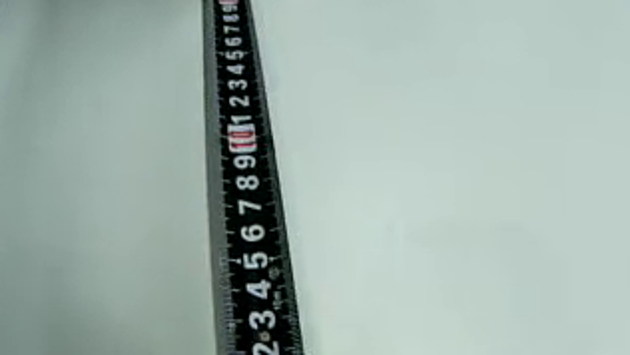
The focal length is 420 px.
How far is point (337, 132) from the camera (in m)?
0.175
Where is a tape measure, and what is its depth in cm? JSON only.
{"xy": [260, 336], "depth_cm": 13.0}
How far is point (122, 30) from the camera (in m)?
0.217
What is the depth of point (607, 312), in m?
0.130
